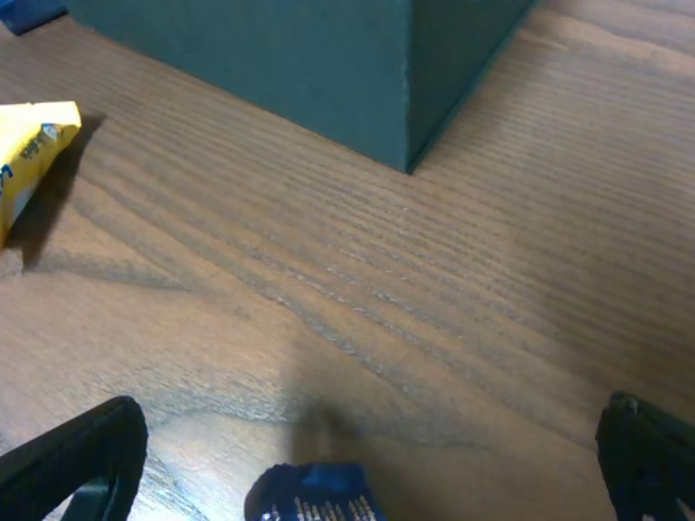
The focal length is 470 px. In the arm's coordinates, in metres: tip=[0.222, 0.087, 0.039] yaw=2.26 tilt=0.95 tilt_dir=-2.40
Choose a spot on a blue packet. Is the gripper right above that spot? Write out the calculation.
Blue packet: pixel (319, 491)
Going straight down, the gripper lands at: (379, 460)
Error right in the picture ≈ -0.014 m
Error up in the picture ≈ -0.009 m
Picture right, in the arm's axes = (cos(yaw), sin(yaw)) = (cos(2.26), sin(2.26)) = (-0.636, 0.772)
Picture up, in the arm's axes = (-sin(yaw), cos(yaw)) = (-0.772, -0.636)
Move = error right · picture right + error up · picture up = -0.014 · (-0.636, 0.772) + (-0.009) · (-0.772, -0.636) = (0.016, -0.005) m
Goal = tip + move = (0.222, 0.087) + (0.016, -0.005) = (0.238, 0.082) m
Distance to move = √(0.016² + (-0.005)²) = 0.017 m
Lined up (within 0.02 m)? 0.017 < 0.02, so yes
